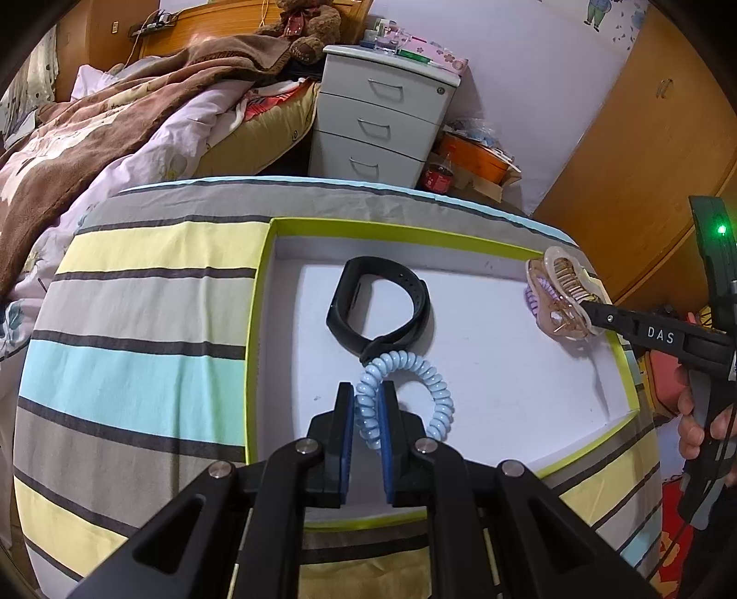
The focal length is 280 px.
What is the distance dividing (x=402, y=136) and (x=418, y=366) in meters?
0.83

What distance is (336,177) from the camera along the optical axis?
0.92 meters

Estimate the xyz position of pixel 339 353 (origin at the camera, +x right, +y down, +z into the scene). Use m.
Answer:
(-0.013, 0.019, 0.147)

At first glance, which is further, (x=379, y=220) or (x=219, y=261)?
(x=379, y=220)

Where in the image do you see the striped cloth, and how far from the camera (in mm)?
[137, 322], 127 mm

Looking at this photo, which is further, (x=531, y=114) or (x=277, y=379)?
(x=531, y=114)

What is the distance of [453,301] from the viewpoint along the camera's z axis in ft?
0.61

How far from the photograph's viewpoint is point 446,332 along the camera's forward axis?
170 millimetres

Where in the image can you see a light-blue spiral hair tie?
[433, 392]

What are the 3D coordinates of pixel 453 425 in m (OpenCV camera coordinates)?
(0.048, 0.058, 0.139)

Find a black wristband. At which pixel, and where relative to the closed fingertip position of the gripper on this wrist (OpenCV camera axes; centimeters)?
[382,314], offset (1.1, -3.7, 3.6)

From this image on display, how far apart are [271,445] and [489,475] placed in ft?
0.30

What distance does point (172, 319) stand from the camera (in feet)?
0.44

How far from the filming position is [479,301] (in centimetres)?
19.1

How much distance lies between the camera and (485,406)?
14.9 cm

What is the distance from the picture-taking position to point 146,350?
0.12 m

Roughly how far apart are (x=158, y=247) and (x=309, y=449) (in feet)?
0.58

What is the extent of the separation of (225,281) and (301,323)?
0.06 m

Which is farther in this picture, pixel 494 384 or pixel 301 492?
pixel 494 384

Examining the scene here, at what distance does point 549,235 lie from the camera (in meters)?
0.29
